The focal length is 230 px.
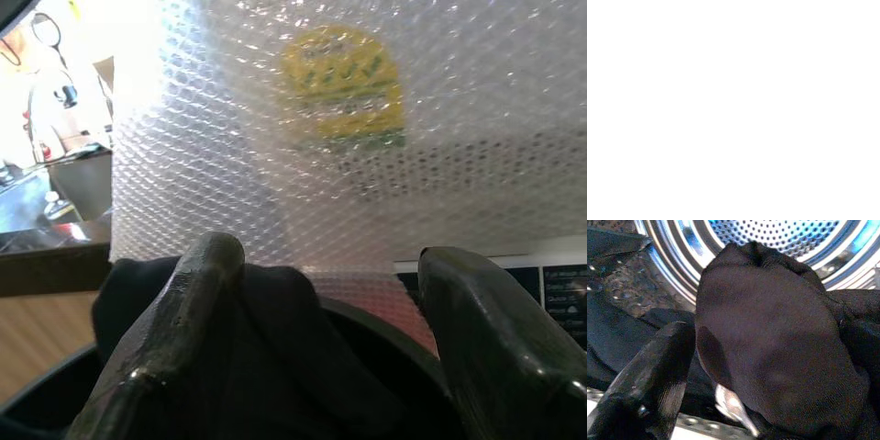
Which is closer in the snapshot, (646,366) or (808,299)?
(646,366)

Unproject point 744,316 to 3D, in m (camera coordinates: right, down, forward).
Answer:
(0.004, -0.006, 0.092)

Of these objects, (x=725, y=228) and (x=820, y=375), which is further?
(x=725, y=228)

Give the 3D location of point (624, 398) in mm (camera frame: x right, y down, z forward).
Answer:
(-28, 17, 57)

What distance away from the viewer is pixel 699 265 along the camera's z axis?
528 millimetres

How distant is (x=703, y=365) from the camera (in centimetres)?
11.8

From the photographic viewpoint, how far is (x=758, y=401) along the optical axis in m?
0.09

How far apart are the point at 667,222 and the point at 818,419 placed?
0.54 meters

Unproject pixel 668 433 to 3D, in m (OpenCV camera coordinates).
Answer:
(-0.020, 0.032, 0.069)

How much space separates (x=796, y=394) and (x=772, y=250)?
0.239 ft

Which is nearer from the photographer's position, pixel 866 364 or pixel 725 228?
pixel 866 364

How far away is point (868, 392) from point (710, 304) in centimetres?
7.2

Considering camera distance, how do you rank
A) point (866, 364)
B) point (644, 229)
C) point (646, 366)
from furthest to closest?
point (644, 229), point (866, 364), point (646, 366)

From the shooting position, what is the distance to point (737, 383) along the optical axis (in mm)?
95

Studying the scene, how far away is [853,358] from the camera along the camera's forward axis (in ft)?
0.30

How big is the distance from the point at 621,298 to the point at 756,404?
0.42 metres

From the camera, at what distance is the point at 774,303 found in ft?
0.29

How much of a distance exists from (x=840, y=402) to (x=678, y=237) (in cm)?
53.3

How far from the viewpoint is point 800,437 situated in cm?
7.3

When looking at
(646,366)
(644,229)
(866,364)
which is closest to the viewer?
(646,366)

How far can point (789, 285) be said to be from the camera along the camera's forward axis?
0.304 ft

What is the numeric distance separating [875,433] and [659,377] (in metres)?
0.07

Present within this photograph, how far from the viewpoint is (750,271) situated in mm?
97
